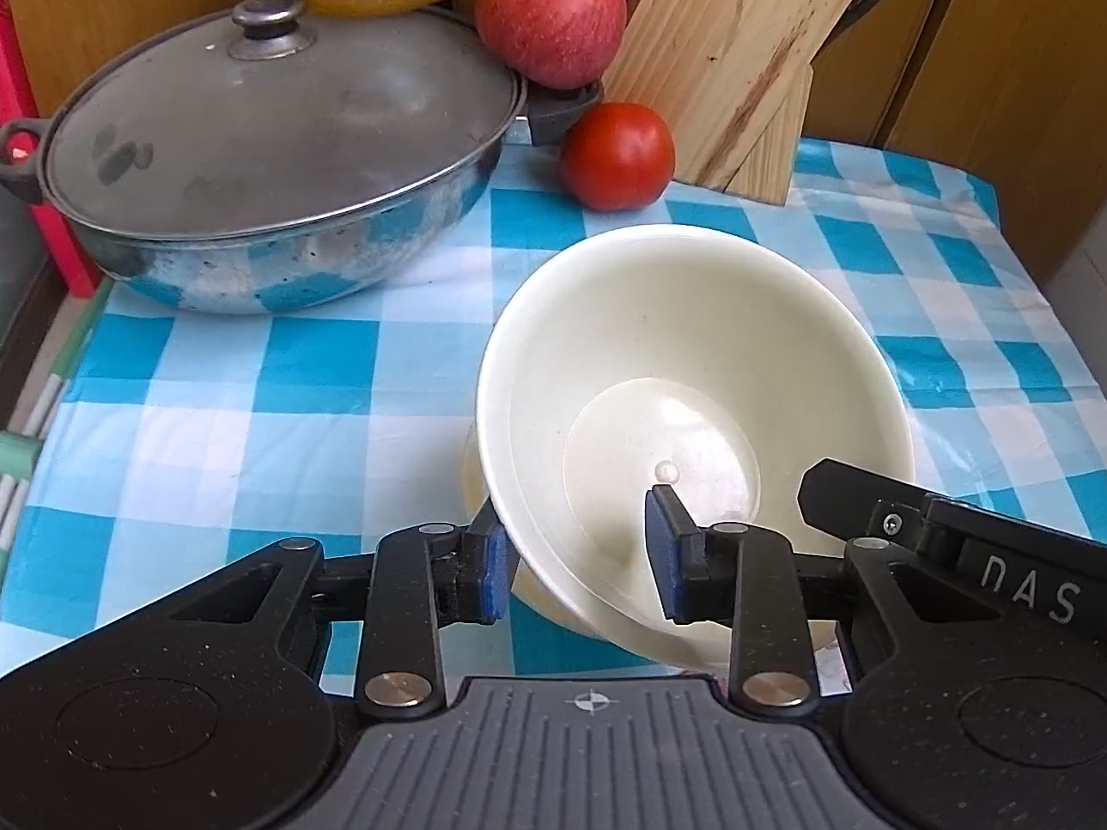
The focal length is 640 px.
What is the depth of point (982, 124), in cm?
49.3
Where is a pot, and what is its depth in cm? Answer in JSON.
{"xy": [270, 156], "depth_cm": 23.1}
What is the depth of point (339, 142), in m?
0.243
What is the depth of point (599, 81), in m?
0.343
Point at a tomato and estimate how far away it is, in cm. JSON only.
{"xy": [618, 152], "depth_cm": 35.2}
